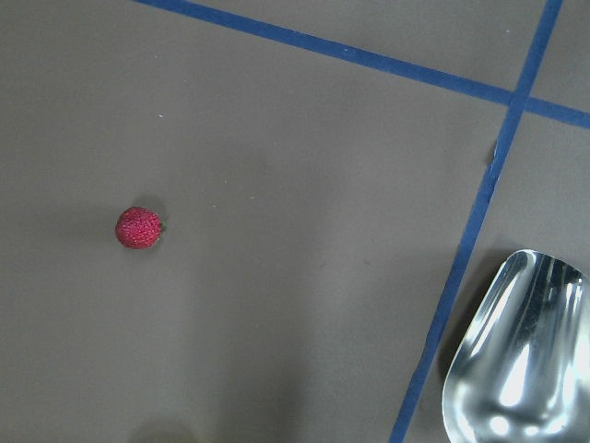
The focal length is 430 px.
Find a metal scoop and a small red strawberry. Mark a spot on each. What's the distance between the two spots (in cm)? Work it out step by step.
Metal scoop: pixel (517, 388), depth ~ 28.6 cm
Small red strawberry: pixel (138, 230), depth ~ 30.5 cm
Difference across the image ~ 28.2 cm
Depth difference = 30.5 - 28.6 = 1.9 cm
Total distance = sqrt(difference across the image**2 + depth difference**2) = sqrt(28.2**2 + 1.9**2) = 28.3 cm
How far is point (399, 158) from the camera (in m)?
0.300
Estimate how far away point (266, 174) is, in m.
0.312
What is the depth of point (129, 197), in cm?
32.4
